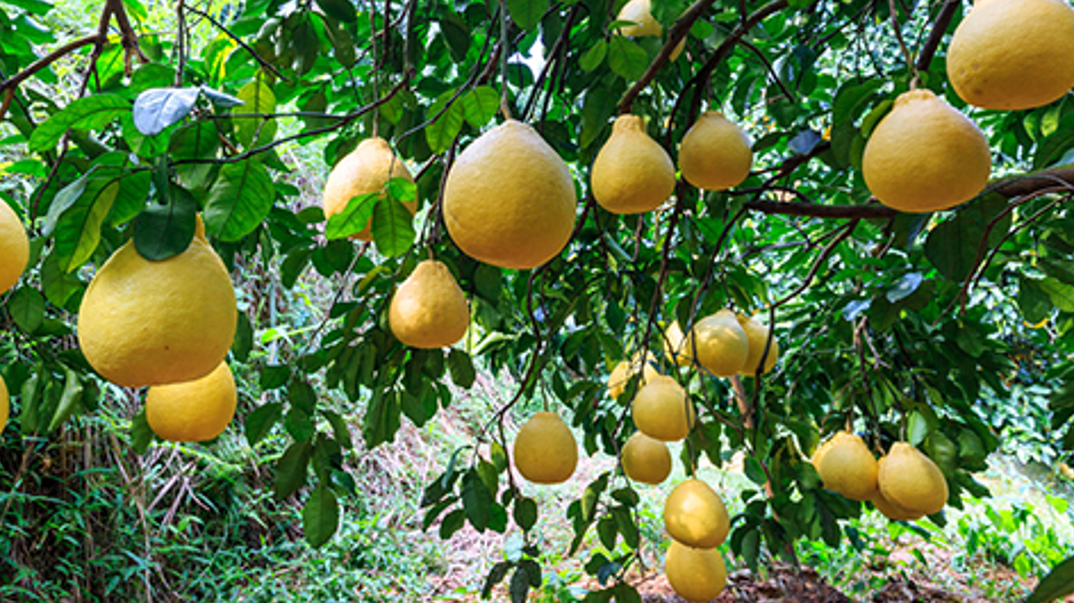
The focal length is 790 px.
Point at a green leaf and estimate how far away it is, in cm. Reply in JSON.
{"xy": [78, 119], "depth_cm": 77.8}
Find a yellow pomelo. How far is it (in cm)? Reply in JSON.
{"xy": [158, 317], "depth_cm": 73.0}
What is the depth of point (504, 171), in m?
0.821
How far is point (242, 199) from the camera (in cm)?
84.0
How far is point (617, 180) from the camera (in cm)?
107.8
